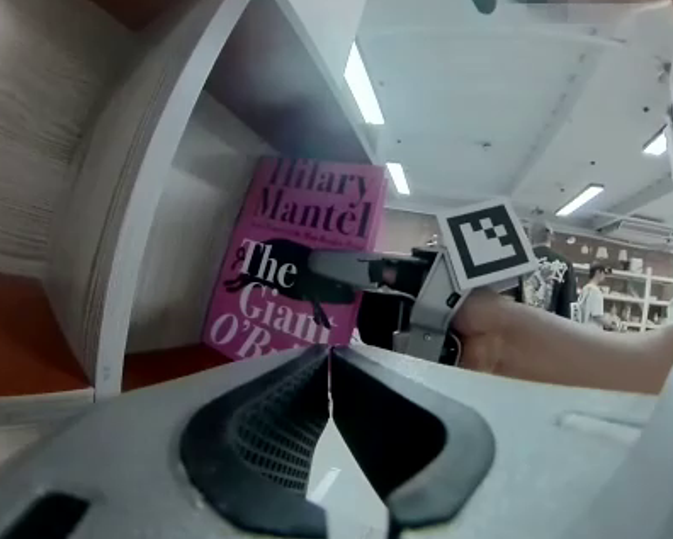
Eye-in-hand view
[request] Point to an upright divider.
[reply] (x=152, y=199)
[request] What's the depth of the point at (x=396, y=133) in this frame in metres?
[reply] 2.97 metres
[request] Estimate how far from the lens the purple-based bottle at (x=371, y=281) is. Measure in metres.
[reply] This image doesn't seem to have a purple-based bottle in it.
